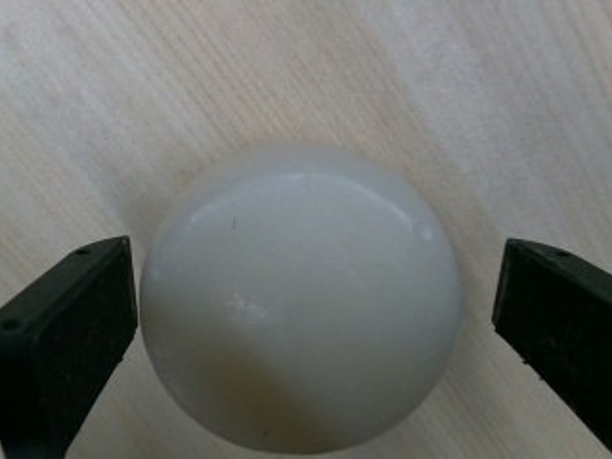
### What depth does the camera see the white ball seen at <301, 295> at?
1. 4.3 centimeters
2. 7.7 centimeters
2. 7.7 centimeters

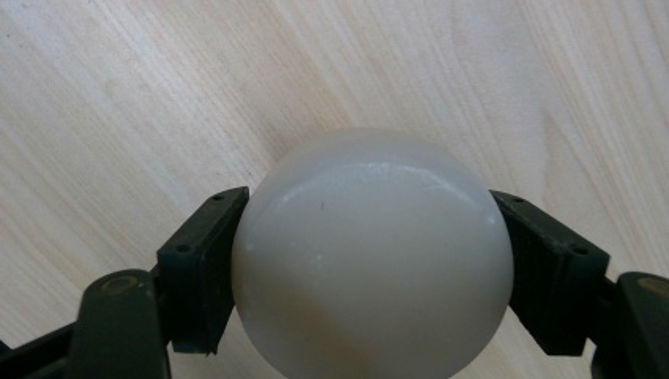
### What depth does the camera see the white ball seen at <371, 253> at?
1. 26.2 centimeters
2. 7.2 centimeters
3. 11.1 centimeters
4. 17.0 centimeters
2. 7.2 centimeters

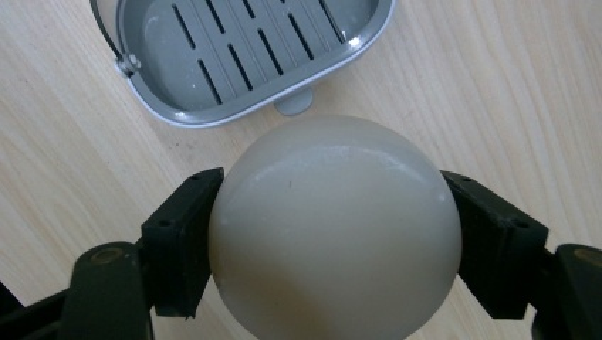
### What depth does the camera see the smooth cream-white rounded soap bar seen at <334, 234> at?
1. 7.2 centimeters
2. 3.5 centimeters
1. 7.2 centimeters

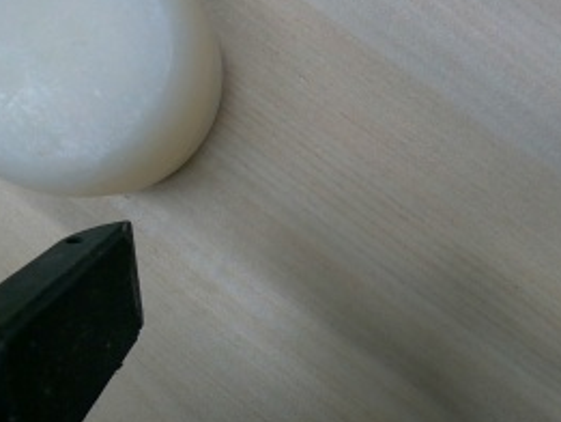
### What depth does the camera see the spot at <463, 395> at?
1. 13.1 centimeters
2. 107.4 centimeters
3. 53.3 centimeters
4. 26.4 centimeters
1. 13.1 centimeters

